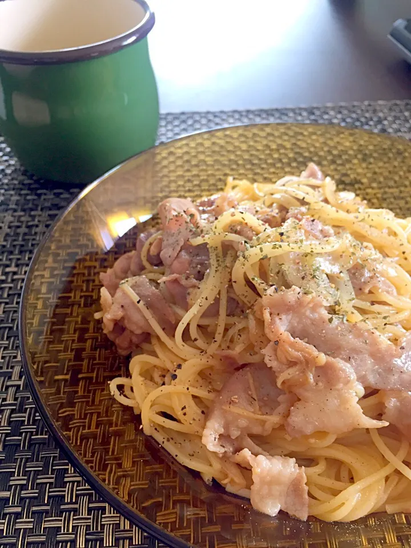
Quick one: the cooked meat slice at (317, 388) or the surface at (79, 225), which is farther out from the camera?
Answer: surface at (79, 225)
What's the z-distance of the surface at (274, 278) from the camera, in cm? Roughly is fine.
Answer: 34
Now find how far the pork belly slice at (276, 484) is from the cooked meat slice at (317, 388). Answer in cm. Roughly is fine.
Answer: 4
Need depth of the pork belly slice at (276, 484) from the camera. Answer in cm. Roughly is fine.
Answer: 30
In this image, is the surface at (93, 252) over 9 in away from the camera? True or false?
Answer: True
